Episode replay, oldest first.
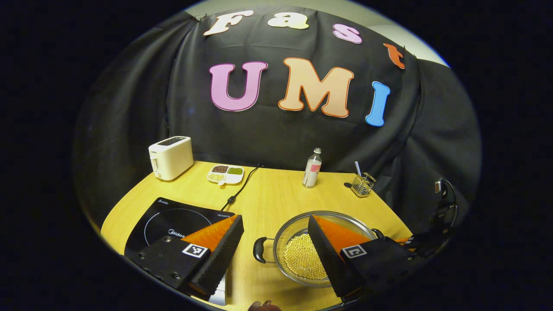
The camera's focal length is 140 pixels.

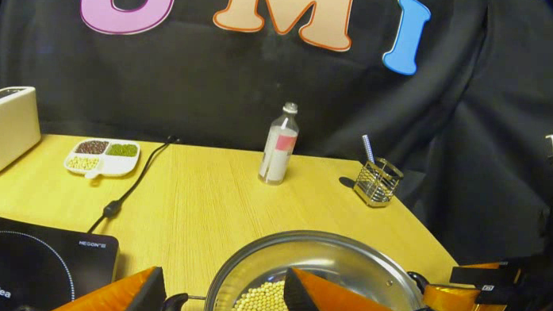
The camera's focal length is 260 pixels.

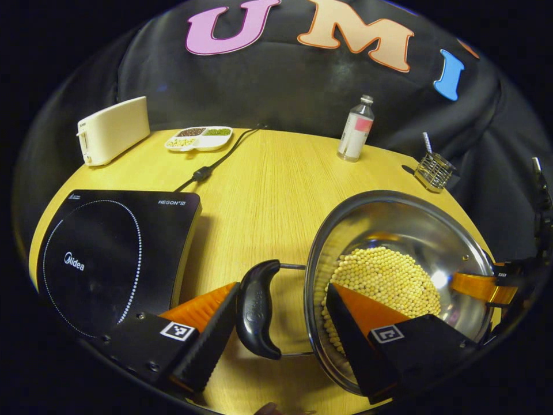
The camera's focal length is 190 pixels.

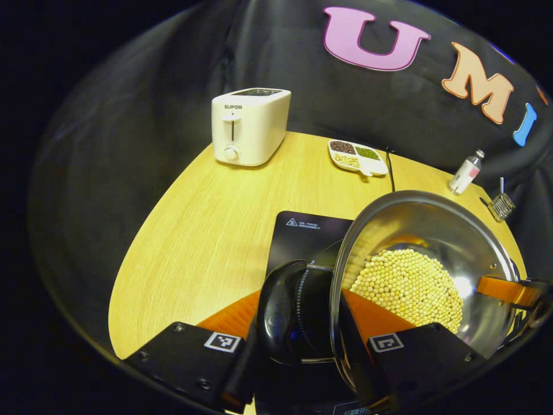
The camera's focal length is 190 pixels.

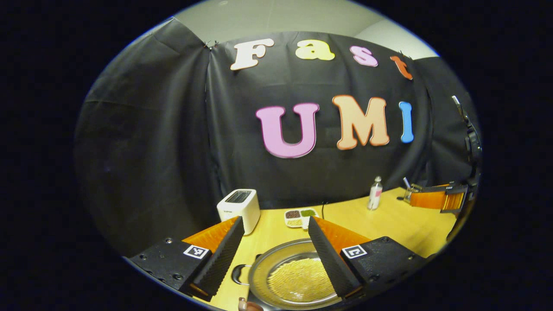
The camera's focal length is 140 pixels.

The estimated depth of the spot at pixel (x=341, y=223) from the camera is 48.9 cm.
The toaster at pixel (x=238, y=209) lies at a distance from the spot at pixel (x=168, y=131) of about 45.7 cm.
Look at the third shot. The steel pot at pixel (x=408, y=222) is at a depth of 19.3 cm.
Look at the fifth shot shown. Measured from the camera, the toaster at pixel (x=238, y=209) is 44.2 cm away.
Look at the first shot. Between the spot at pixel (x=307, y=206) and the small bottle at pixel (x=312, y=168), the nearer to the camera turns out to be the spot at pixel (x=307, y=206).
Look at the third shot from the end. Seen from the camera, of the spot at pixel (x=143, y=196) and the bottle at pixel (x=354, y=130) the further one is the bottle at pixel (x=354, y=130).
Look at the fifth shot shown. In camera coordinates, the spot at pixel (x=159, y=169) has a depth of 38.6 cm.
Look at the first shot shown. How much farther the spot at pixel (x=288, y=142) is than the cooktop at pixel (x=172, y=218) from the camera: 42.1 cm.
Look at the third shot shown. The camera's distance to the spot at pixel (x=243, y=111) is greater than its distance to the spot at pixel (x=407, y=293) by 33.9 cm.
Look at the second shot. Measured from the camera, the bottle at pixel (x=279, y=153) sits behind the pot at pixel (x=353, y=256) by 21.3 cm.
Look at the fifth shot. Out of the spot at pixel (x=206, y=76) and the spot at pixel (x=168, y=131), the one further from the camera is the spot at pixel (x=206, y=76).
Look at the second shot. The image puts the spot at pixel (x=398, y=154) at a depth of 80.8 cm.
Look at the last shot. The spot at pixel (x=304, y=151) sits 67.7 cm from the camera.
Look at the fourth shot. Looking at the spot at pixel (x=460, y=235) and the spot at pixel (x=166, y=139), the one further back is the spot at pixel (x=166, y=139).
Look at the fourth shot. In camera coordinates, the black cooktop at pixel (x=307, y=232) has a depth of 22.0 cm.
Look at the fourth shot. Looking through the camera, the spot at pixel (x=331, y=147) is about 46.6 cm away.
